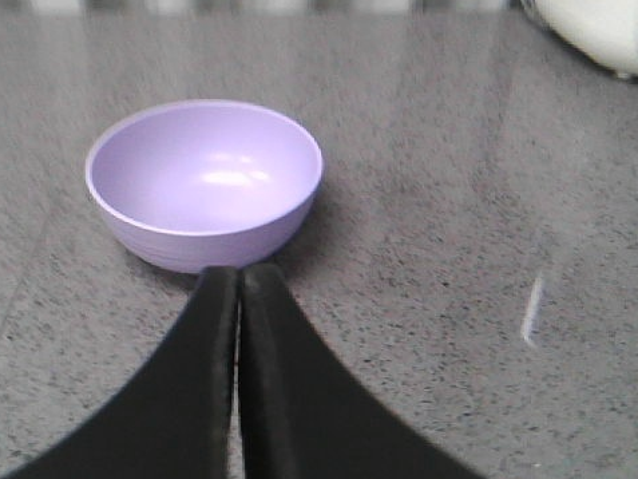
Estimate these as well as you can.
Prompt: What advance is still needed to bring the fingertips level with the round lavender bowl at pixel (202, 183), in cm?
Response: 29 cm

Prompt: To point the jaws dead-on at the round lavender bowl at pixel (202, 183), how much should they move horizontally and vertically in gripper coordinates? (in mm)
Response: 22 mm left, then 104 mm down

